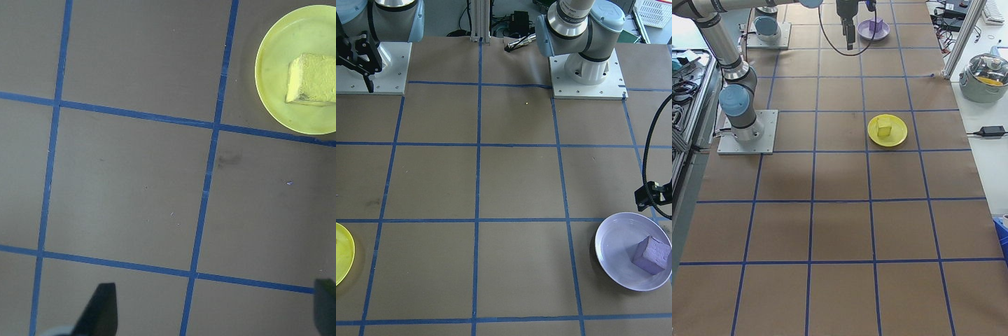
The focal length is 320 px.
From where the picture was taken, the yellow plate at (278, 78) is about 47 cm away.
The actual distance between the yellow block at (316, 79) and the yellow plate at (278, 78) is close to 7 cm.
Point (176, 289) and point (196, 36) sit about 39 cm from each other.
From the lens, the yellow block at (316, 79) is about 41 cm away.
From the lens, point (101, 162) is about 50 cm away.
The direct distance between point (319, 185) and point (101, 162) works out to 34 cm.
